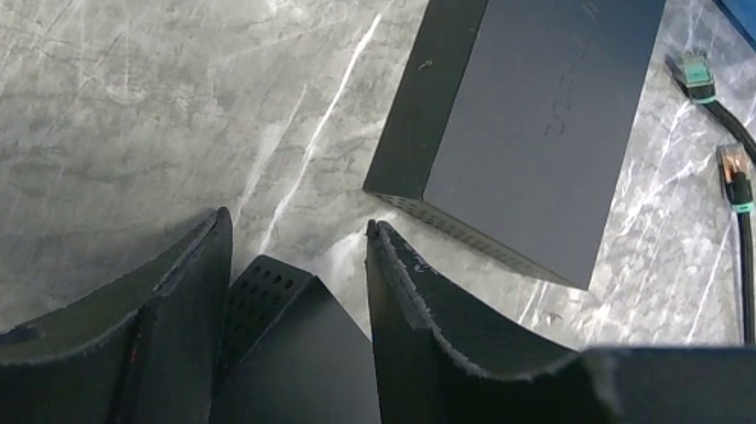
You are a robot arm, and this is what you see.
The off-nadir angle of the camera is 43 deg.
